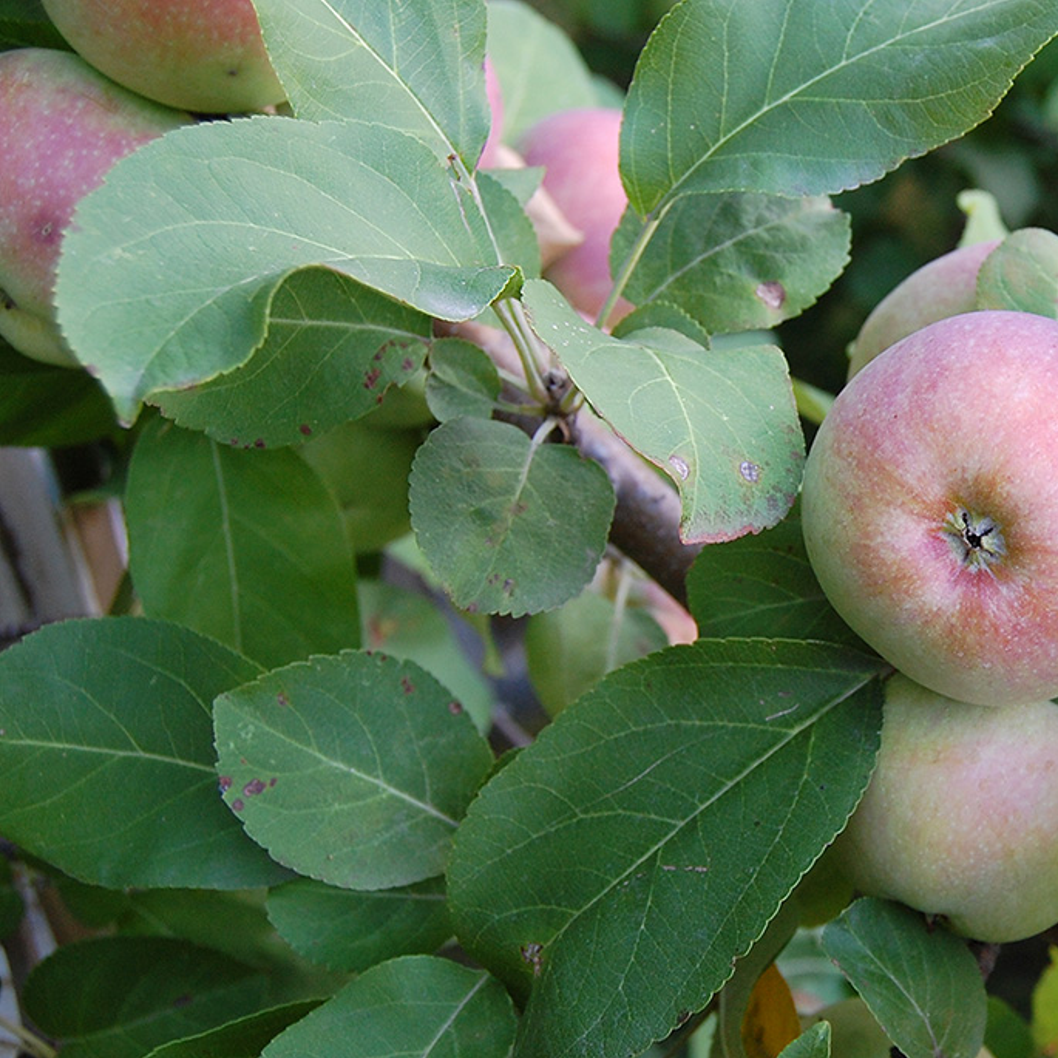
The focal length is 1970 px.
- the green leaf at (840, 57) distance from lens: 14.5 inches
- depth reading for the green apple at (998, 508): 13.1 inches
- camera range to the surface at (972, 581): 13.1 inches
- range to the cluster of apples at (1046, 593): 13.0 inches
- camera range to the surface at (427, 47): 14.1 inches
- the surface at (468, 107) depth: 14.3 inches
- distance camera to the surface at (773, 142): 14.6 inches
